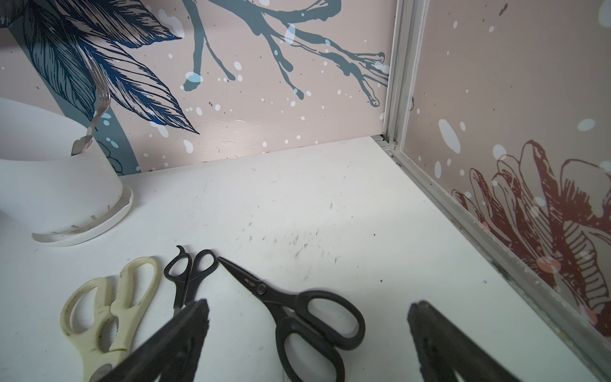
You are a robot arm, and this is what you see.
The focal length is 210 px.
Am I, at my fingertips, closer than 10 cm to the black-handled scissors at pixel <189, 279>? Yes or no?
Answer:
No.
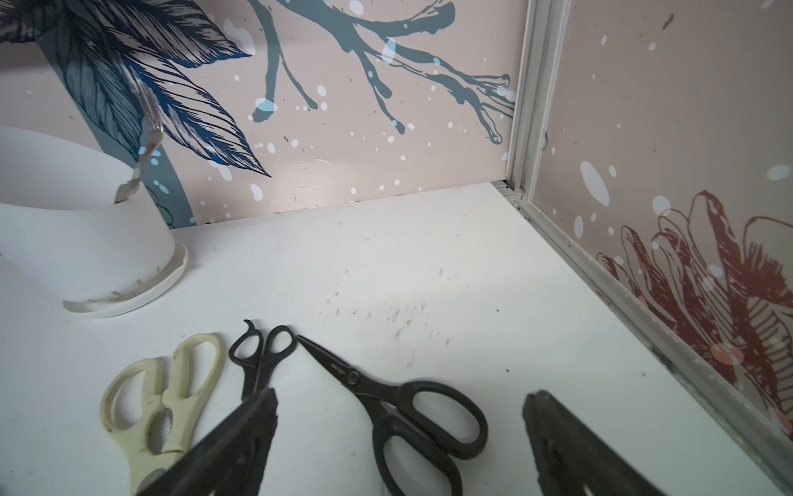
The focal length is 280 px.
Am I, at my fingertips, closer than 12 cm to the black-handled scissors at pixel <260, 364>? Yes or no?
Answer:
No.
